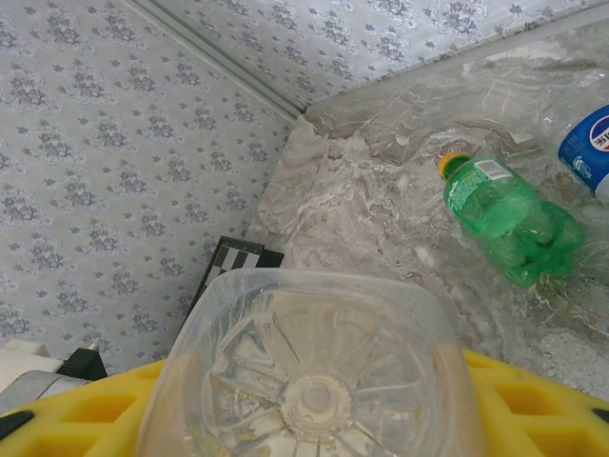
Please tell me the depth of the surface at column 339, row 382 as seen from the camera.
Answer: about 7.2 centimeters
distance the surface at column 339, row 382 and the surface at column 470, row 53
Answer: about 49.8 centimeters
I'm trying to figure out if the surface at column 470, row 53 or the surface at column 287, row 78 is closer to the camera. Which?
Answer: the surface at column 470, row 53
